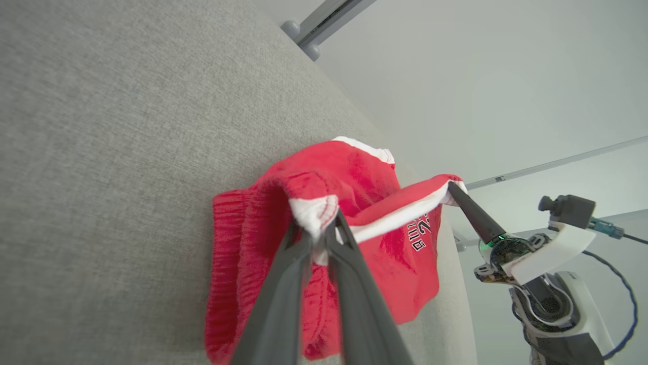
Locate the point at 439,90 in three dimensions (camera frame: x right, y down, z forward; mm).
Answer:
(339, -304, 721)

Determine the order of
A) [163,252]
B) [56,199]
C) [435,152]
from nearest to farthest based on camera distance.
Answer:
1. [56,199]
2. [163,252]
3. [435,152]

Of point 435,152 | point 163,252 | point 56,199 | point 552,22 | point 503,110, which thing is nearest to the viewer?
point 56,199

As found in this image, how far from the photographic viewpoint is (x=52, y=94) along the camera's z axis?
10.0 cm

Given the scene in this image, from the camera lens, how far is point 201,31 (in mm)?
181

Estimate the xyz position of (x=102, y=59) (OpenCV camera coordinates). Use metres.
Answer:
(-0.113, -0.068, 0.120)

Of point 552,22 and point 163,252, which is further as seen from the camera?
point 552,22

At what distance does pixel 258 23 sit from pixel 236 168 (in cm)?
17.3

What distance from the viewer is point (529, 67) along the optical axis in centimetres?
64.1

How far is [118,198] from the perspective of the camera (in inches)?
4.31

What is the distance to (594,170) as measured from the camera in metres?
0.924

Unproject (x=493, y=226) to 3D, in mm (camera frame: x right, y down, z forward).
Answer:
(180, 35, 258)

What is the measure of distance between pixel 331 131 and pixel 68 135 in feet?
0.752

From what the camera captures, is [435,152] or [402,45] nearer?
[402,45]

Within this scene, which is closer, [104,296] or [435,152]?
[104,296]

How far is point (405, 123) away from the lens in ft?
2.778

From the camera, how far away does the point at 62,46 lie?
0.107 m

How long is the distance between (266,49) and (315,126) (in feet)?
0.291

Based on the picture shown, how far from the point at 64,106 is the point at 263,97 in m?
0.135

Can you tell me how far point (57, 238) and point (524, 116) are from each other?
1078 mm

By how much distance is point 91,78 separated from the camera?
0.114m

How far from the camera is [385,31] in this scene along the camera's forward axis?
0.573 m

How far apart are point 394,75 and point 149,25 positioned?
0.652 m
